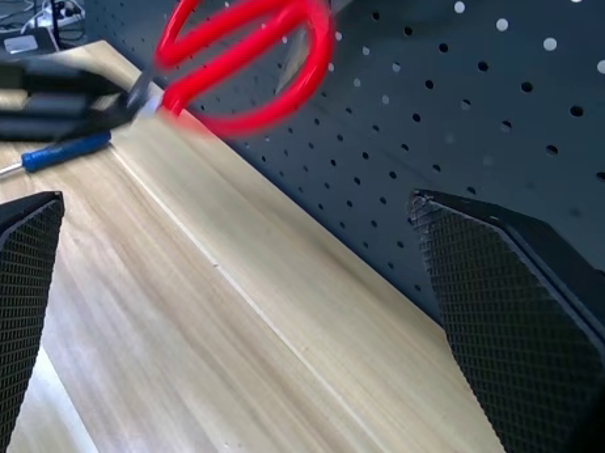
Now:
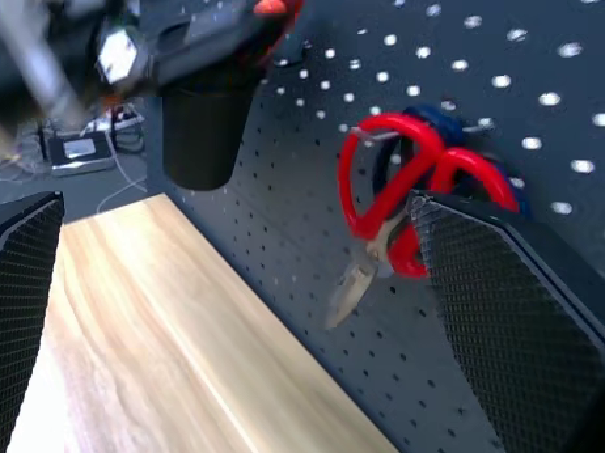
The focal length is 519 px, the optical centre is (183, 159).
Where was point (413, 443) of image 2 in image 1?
[347, 223]
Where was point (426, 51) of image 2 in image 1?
out of view
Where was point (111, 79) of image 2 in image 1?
out of view
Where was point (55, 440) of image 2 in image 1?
hidden
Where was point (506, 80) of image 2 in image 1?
out of view
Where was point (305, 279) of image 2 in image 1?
[247, 86]
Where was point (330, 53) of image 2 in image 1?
out of view
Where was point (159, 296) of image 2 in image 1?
hidden
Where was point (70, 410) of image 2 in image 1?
hidden
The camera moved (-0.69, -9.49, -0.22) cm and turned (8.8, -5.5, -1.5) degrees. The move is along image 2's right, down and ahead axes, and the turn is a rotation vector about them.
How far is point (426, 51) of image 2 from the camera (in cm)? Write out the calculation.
Same point in image 1: out of view, so can't triangulate
Depth by eye ≈ 26.8 cm
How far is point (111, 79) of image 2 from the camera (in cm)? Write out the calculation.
Same point in image 1: out of view, so can't triangulate
Depth by eye ≈ 22.6 cm
